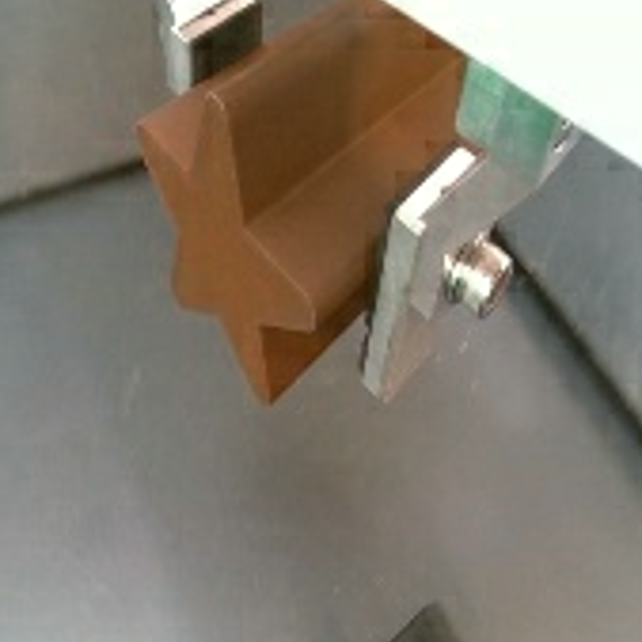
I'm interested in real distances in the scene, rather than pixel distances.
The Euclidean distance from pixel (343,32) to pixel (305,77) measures 1.3 cm.
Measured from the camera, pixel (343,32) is 12.4 cm away.
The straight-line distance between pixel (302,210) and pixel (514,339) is 17.6 cm.
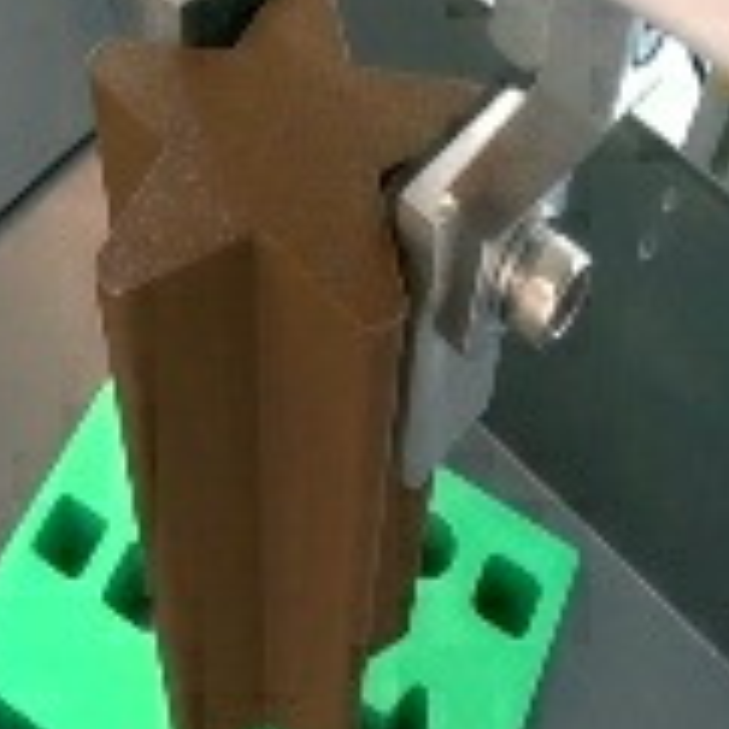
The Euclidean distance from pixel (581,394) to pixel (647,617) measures 9.2 cm.
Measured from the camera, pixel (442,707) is 39.8 cm away.
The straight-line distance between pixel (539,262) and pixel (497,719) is 31.3 cm.
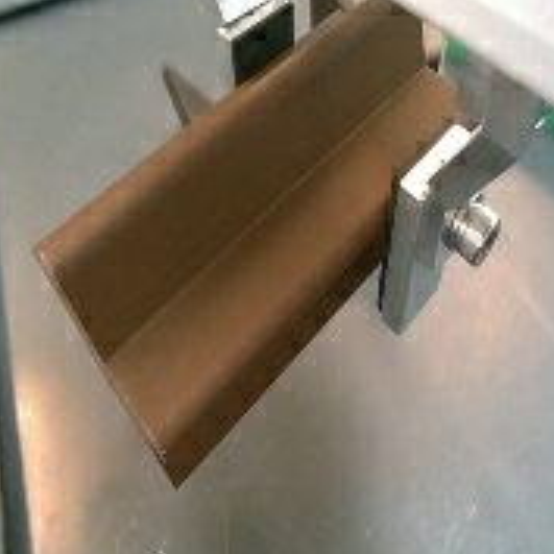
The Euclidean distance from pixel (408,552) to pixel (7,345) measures 20.7 cm.
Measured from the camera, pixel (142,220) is 11.5 cm away.
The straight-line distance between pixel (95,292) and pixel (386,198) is 7.6 cm.
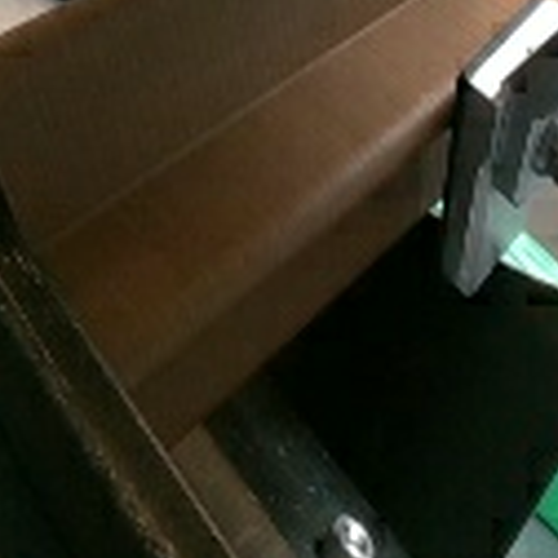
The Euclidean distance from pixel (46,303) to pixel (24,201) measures 1.3 cm.
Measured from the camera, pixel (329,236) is 11.4 cm away.
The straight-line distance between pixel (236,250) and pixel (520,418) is 7.6 cm.
